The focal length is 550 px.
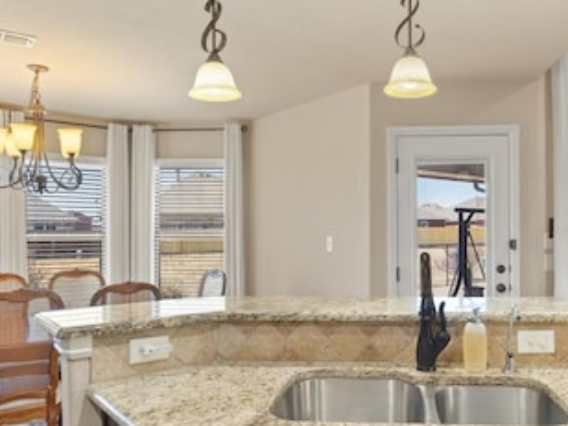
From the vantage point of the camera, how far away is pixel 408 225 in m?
4.09

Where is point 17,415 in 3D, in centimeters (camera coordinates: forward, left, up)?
(316, 139, -109)

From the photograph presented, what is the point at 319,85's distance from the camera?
14.4ft

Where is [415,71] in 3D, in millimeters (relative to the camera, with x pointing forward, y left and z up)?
(1943, -478, 506)

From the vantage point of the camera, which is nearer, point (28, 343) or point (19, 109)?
point (28, 343)

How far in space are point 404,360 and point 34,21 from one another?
2.71m

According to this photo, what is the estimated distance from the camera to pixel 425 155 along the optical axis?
4065 mm

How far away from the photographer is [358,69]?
3.89 metres

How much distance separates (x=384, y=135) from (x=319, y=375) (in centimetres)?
272

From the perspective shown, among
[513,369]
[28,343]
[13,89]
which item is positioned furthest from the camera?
[13,89]

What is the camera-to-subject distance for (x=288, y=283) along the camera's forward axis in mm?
5225

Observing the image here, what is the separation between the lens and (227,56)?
376cm

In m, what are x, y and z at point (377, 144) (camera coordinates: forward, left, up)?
(4.16, -0.73, 0.52)

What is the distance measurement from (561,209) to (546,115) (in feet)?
2.36

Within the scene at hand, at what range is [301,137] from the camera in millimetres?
5016

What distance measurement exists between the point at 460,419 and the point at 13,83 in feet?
13.8

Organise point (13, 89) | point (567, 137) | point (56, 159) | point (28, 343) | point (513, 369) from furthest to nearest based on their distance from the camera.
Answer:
point (56, 159), point (13, 89), point (567, 137), point (28, 343), point (513, 369)

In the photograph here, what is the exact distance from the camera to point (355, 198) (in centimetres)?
434

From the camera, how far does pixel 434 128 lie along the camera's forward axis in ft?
13.3

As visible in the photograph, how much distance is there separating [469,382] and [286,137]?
386 centimetres

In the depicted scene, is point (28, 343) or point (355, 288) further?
point (355, 288)

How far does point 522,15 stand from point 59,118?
4346 millimetres

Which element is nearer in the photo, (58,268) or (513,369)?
(513,369)
